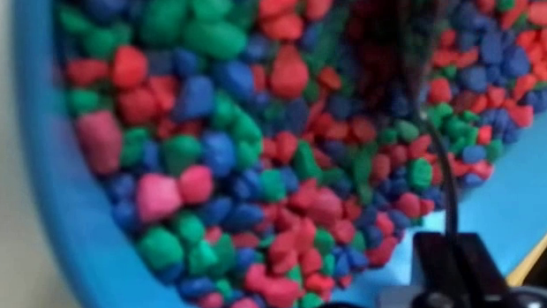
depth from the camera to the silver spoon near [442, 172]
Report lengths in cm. It's 17 centimetres away.
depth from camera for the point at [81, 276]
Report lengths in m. 0.08 metres, roughly.
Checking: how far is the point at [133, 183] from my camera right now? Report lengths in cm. Around 11 centimetres.
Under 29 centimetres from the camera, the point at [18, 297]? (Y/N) Y
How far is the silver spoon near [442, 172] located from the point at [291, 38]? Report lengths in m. It comes to 0.07 metres.
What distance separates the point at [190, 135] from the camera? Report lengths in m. 0.12 metres or so.
